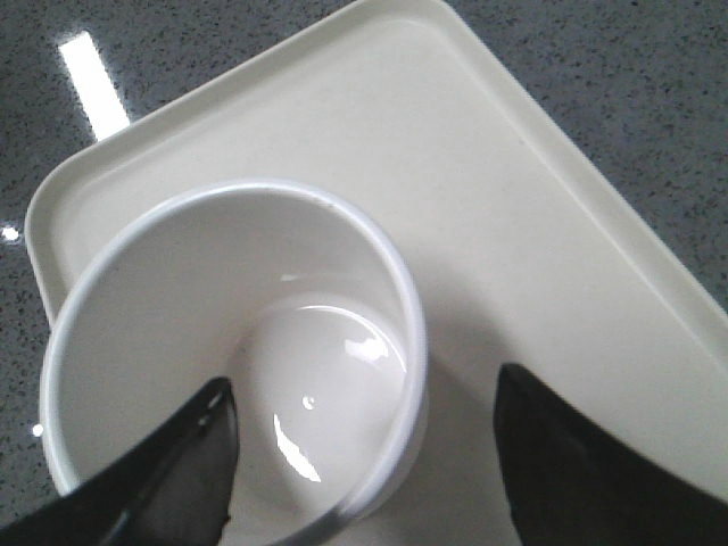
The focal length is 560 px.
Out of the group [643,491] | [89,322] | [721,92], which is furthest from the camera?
[721,92]

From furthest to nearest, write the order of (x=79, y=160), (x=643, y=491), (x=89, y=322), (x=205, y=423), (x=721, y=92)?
(x=79, y=160) > (x=721, y=92) > (x=89, y=322) > (x=205, y=423) > (x=643, y=491)

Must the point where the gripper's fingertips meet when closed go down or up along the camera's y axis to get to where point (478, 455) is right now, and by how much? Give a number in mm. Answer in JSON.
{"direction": "down", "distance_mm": 38}

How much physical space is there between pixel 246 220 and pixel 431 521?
0.121m

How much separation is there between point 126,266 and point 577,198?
0.172 metres

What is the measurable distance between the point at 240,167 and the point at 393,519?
165 millimetres

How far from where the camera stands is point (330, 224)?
16.1 cm

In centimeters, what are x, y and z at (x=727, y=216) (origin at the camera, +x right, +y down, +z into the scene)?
(14.3, -1.7, 22.0)

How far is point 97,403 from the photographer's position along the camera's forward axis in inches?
6.12

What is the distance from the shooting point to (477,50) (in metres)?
0.258

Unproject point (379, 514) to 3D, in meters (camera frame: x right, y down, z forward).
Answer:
(0.007, 0.089, 0.198)

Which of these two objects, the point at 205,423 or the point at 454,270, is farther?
the point at 454,270

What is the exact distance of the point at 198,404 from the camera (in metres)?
0.099

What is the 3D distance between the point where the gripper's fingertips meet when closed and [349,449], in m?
0.093

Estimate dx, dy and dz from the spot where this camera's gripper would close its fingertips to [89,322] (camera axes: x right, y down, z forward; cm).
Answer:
(-7.8, -1.5, 3.9)

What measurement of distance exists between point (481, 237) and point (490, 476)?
92mm

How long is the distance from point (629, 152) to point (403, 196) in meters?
0.096

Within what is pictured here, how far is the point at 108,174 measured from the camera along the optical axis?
27.4cm

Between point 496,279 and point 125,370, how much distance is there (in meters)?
0.138

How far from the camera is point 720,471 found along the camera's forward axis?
0.611 ft

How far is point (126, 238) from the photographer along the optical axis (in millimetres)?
156

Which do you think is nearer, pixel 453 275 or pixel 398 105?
pixel 453 275

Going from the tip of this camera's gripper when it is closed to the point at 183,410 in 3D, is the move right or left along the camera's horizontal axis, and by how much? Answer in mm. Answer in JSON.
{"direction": "left", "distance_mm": 34}

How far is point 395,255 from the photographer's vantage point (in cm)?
14.0

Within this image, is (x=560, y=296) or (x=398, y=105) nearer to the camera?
(x=560, y=296)

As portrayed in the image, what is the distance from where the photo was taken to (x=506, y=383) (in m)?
0.105

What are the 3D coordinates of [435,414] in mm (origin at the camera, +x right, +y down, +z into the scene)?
(28, 57, 208)
